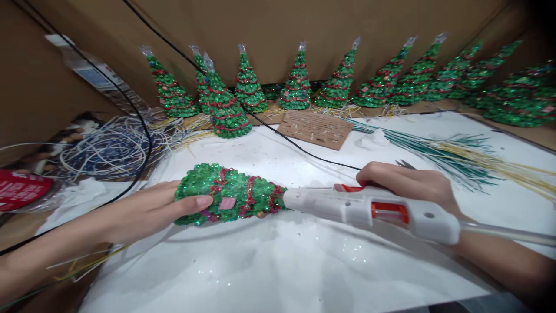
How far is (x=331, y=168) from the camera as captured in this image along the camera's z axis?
0.265m

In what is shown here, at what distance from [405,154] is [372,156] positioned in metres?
0.067

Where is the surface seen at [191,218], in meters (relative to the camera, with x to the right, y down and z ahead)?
(-0.084, 0.087, 0.142)

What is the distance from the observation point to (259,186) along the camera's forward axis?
0.570 feet

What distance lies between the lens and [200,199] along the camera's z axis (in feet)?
0.428

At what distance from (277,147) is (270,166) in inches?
2.75

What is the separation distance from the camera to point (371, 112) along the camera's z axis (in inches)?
15.93

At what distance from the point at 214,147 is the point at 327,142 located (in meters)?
0.264

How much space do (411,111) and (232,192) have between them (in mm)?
584

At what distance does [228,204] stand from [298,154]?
0.197 metres

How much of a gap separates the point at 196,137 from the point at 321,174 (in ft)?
1.027

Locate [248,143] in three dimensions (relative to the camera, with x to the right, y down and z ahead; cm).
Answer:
(-5.7, -3.9, 32.9)

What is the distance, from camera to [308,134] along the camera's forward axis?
33.1 centimetres

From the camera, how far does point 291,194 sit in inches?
5.32

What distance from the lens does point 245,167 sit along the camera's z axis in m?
0.275

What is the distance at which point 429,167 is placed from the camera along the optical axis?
25.7 cm

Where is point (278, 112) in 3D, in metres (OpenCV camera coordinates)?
(0.020, -0.172, 0.410)

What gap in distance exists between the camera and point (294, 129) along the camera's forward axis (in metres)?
0.348

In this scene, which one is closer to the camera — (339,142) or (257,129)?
(339,142)
